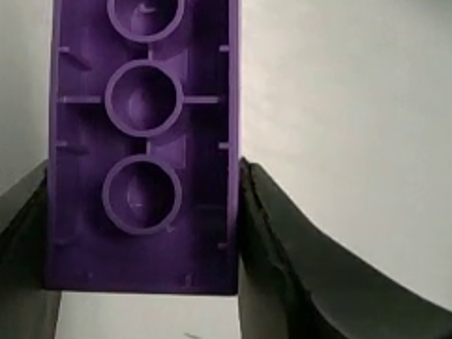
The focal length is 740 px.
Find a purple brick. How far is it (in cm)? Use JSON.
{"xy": [147, 14], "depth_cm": 12.7}
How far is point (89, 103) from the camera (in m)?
0.123
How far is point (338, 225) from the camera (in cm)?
33.2
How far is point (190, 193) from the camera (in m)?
0.122
